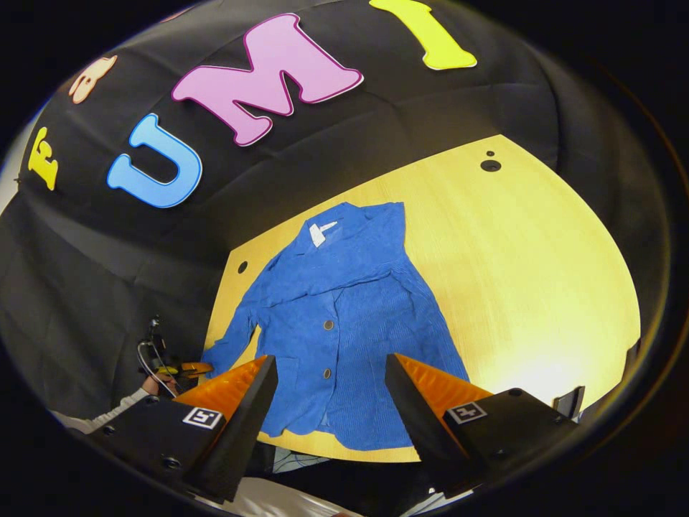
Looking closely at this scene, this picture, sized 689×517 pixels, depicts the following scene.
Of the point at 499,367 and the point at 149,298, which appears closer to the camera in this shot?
the point at 499,367

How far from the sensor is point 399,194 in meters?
0.57

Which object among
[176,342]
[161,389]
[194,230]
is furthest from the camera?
[176,342]

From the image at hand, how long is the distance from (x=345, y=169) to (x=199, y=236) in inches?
24.06

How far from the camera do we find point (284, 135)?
46.6 cm

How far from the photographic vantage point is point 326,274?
0.52 metres

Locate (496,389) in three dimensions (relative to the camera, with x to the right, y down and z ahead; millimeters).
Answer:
(221, 203, 220)

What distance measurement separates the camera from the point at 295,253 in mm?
642

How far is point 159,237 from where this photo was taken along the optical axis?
69.9cm

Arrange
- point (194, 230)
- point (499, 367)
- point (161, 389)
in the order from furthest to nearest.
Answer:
point (194, 230), point (161, 389), point (499, 367)

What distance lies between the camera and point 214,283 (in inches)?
38.15

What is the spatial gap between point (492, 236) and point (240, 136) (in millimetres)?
598

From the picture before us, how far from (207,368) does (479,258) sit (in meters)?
0.77

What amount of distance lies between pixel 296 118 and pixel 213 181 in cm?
31.4

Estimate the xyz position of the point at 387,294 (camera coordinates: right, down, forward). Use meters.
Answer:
(0.080, 0.073, 0.413)

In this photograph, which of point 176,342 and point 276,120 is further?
point 176,342

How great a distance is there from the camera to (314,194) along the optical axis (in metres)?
0.69

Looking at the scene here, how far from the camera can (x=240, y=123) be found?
15.93 inches

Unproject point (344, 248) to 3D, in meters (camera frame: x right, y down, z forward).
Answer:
(0.000, -0.028, 0.539)

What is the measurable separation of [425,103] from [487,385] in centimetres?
64.5

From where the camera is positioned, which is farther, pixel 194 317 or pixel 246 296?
pixel 194 317

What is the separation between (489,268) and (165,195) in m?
0.85

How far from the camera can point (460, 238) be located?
0.40m
